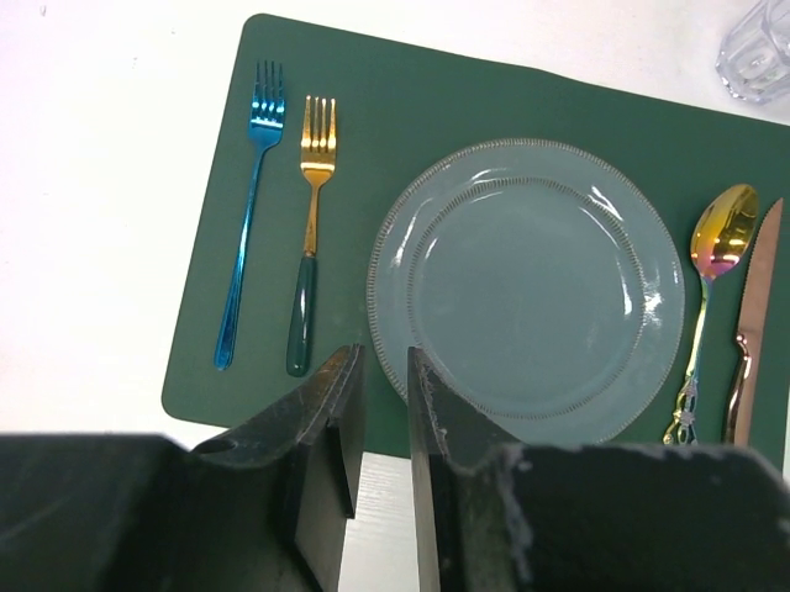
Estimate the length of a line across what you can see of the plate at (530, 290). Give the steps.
Physical size: about 22.0 cm
Edges: (381, 228), (678, 345)
Apparent size = sqrt((678 - 381)^2 + (345 - 228)^2) = 319 px
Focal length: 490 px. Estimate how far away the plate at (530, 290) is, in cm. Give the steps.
Distance = focal length * physical size / apparent size = 490 * 22.0 / 319 = 33.8 cm
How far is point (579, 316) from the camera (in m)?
0.34
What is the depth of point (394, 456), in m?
0.34
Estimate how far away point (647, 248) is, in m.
0.34
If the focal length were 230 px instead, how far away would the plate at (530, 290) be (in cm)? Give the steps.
Distance = focal length * physical size / apparent size = 230 * 22.0 / 319 = 15.9 cm
